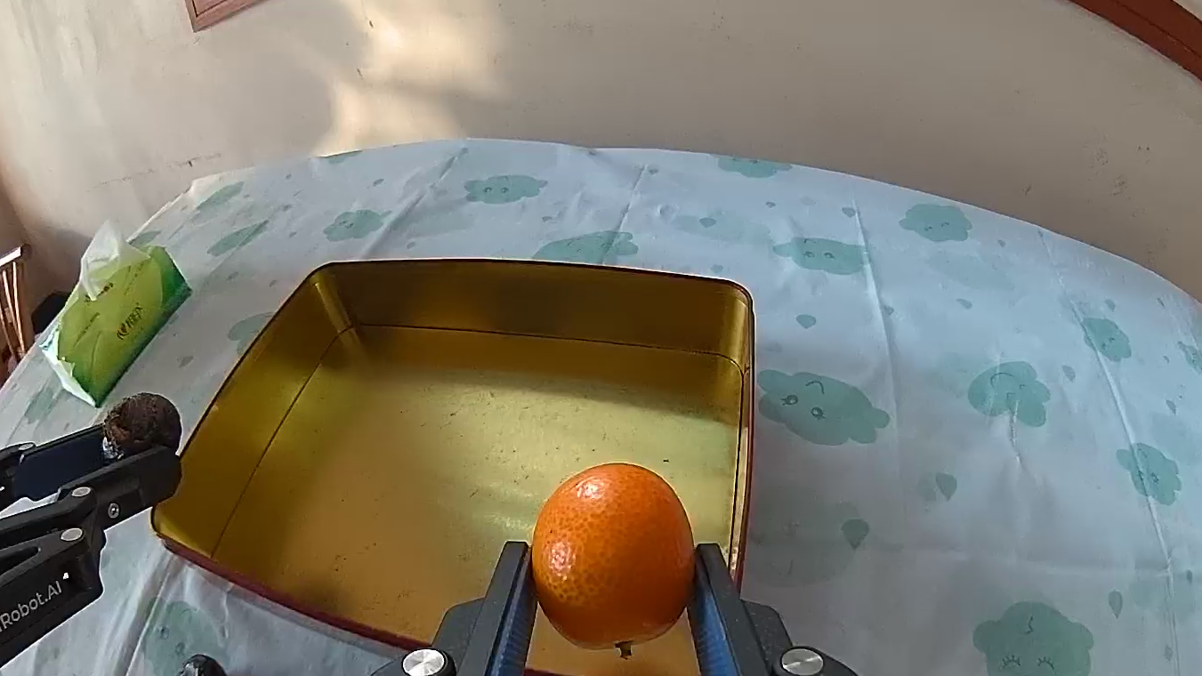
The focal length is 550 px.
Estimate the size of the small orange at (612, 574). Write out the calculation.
Actual size ≈ 3.8 cm
Endpoints: (612, 463), (612, 646)
Apparent size = 646 − 463 = 183 px
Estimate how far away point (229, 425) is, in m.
0.220
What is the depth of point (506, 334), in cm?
29.0
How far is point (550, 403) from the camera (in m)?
0.260
